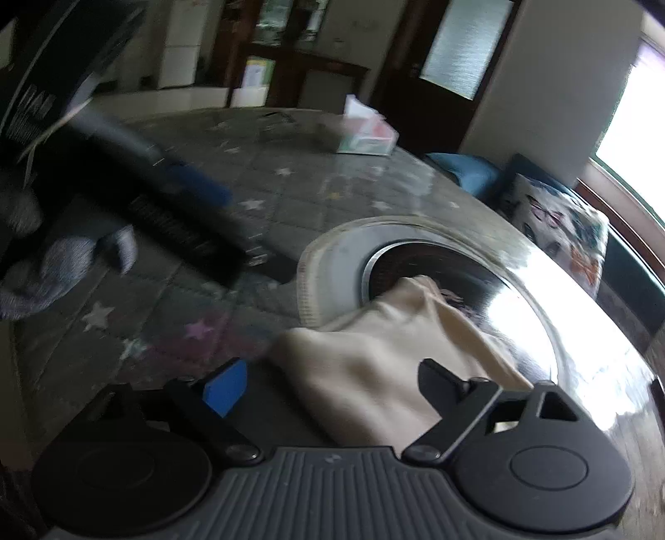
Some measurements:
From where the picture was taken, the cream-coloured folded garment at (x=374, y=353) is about 185 millimetres away.
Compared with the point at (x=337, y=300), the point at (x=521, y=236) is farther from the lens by 240 millimetres.
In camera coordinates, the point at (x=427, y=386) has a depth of 131 millimetres.
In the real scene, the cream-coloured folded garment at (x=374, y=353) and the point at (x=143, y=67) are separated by 4648 millimetres, point to point.
